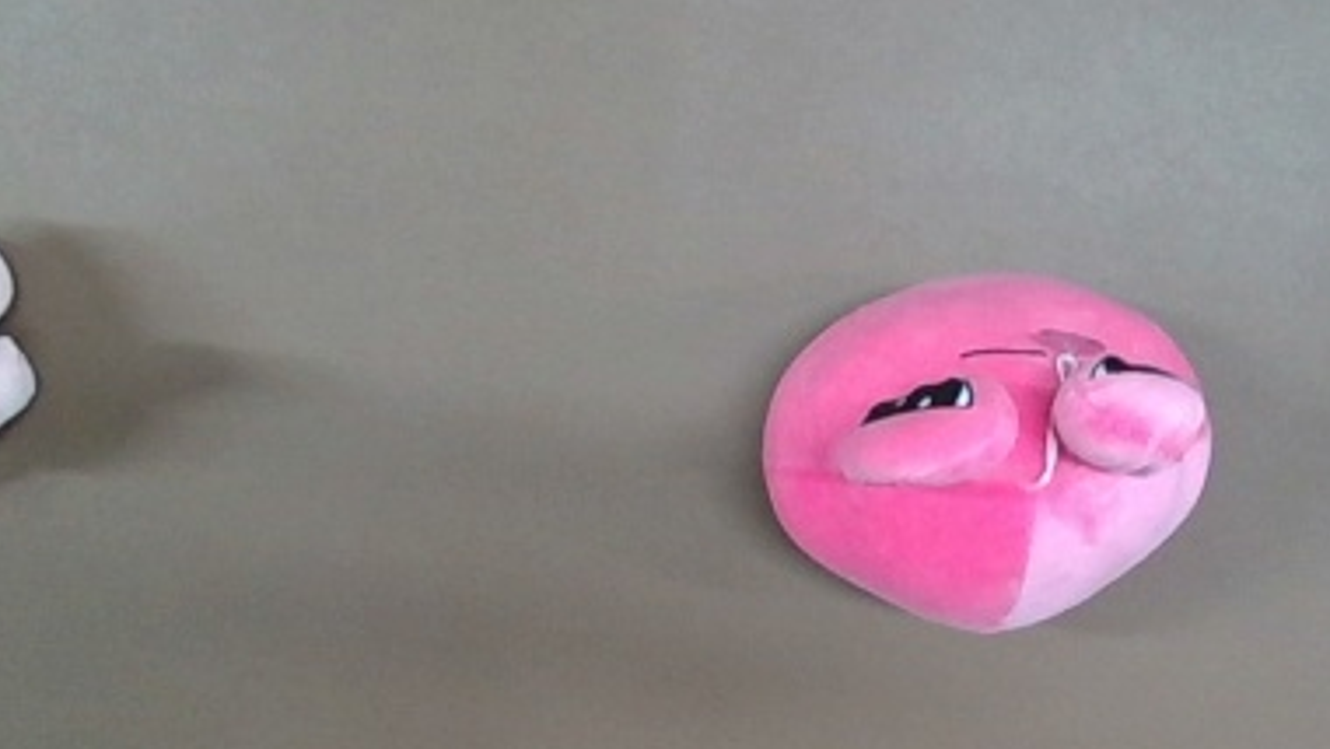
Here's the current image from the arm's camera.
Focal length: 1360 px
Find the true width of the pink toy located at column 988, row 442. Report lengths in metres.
I'd put it at 0.17 m.

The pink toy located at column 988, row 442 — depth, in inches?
The camera is 19 in from the pink toy located at column 988, row 442.

